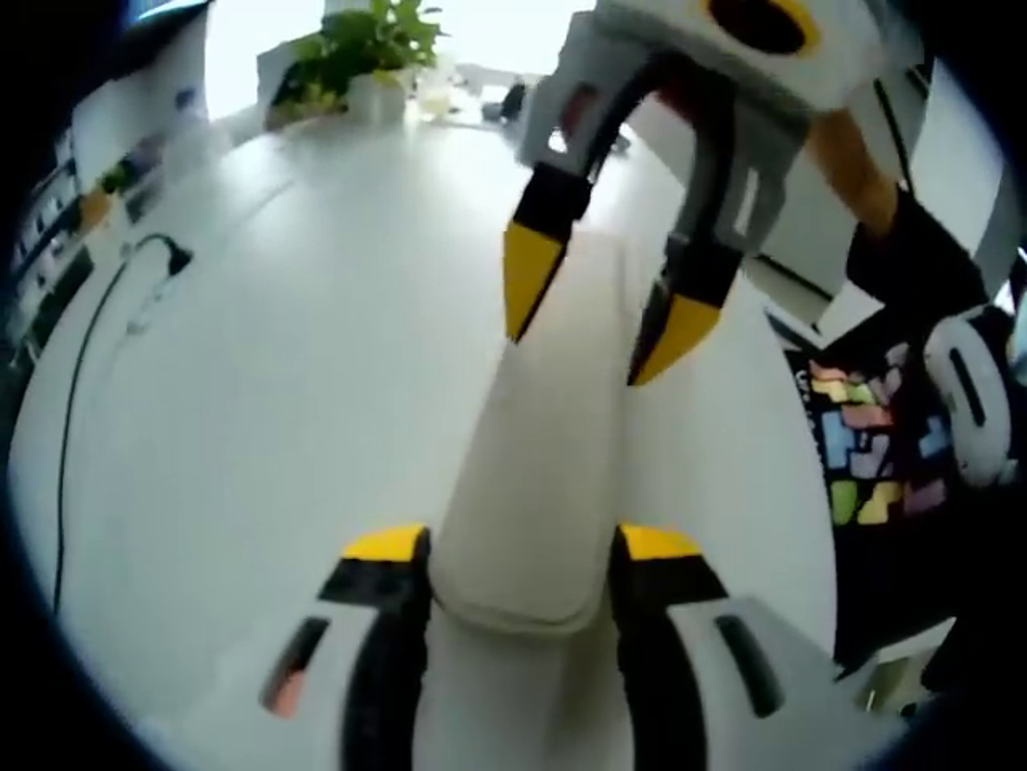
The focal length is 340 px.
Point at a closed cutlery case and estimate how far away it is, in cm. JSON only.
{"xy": [546, 466], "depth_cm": 10.9}
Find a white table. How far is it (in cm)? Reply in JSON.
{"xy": [257, 370], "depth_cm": 15.0}
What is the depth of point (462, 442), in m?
0.15
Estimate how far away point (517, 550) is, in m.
0.09
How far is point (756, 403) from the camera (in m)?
0.18
